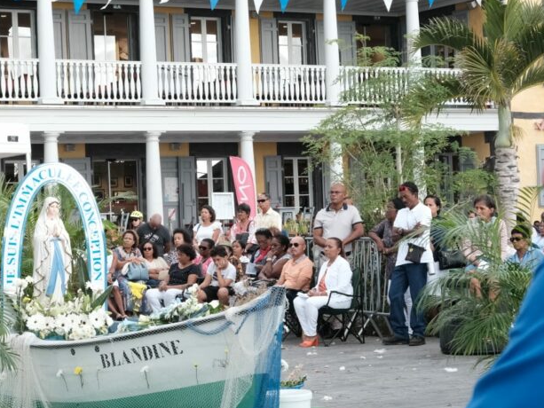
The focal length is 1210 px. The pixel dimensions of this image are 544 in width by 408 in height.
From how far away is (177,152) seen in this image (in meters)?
27.3

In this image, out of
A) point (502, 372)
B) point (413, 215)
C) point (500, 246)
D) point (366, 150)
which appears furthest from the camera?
point (366, 150)

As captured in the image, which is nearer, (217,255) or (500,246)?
(500,246)

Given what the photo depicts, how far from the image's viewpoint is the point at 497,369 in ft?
4.08

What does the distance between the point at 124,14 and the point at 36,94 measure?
3890mm

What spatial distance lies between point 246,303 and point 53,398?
177 cm

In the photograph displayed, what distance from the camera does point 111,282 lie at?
47.0 feet

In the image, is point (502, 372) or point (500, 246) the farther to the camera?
point (500, 246)

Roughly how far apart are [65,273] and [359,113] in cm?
1105

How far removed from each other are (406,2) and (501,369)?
27076 millimetres

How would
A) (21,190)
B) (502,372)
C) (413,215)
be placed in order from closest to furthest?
1. (502,372)
2. (21,190)
3. (413,215)

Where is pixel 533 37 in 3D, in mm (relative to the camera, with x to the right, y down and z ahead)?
(3130, -1988, 14691)

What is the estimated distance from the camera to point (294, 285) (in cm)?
1476

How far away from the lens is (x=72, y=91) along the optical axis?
24044 millimetres

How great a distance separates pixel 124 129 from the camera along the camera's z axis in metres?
24.1

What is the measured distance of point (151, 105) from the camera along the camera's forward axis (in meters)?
24.4

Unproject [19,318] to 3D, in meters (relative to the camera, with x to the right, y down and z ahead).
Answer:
(-1.89, 0.86, 9.01)

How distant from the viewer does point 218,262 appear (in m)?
15.4

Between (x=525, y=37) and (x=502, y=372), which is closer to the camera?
(x=502, y=372)

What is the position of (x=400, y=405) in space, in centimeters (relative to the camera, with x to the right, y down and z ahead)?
(102, 160, 960)

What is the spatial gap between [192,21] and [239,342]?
2117 cm

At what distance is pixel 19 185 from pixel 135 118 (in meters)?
14.1

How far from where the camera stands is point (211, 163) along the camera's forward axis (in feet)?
91.4
